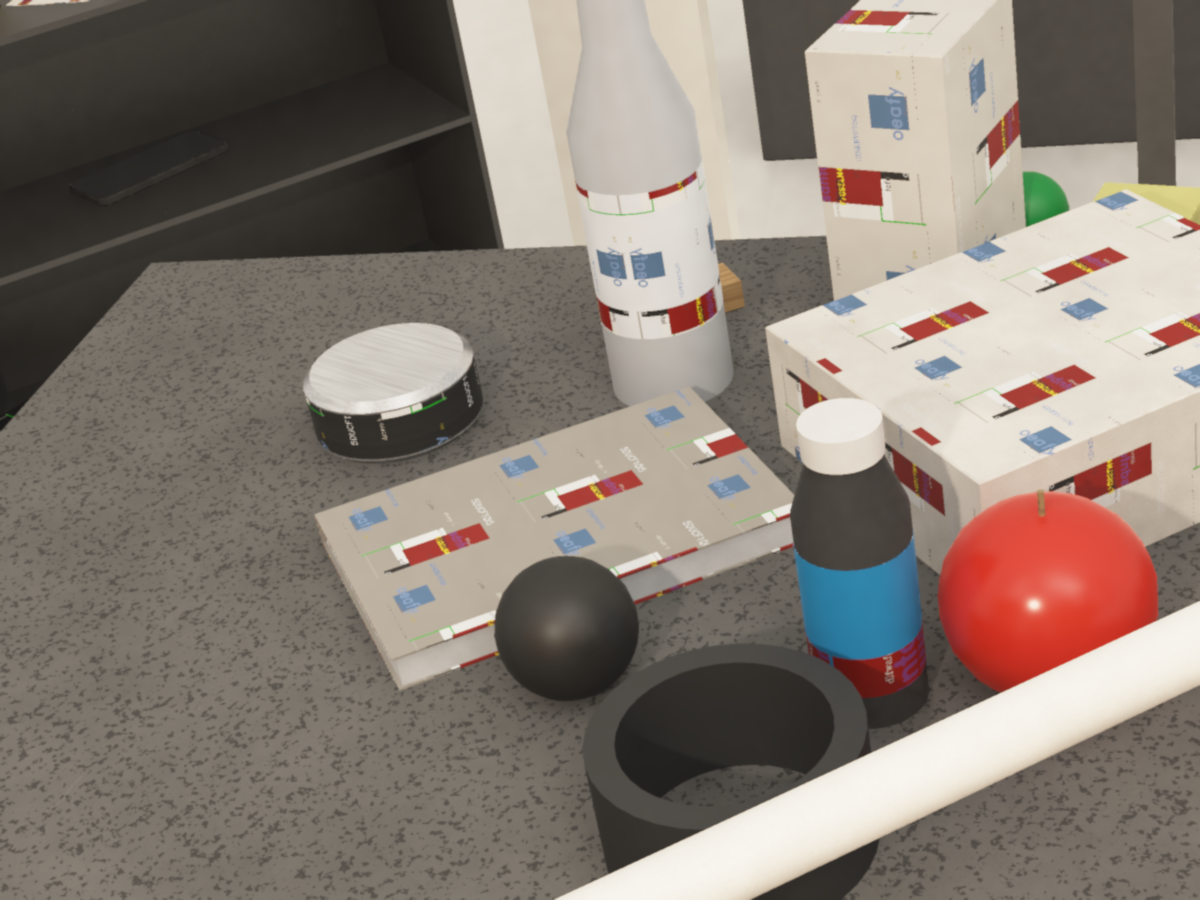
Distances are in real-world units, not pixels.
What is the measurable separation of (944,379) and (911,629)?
139 millimetres

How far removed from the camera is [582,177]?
0.940 meters

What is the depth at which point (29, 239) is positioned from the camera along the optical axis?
189.8 centimetres

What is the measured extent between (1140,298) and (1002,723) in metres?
0.436

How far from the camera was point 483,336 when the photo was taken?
1.087 metres

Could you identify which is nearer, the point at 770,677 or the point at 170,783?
the point at 770,677

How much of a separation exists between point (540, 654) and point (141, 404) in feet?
1.288

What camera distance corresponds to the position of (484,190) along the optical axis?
79.85 inches

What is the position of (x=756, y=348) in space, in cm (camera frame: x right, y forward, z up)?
(7.9, 102.7, 5.1)

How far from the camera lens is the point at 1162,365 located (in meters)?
0.828

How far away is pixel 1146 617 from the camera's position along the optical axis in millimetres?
730

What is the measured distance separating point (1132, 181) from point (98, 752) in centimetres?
200.2

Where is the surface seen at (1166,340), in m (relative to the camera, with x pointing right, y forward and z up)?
(0.234, 0.844, 0.045)

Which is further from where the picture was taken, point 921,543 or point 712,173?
point 712,173

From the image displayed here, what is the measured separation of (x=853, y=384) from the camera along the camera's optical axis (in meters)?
0.855

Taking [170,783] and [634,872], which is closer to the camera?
[634,872]

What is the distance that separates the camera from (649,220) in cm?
93.6
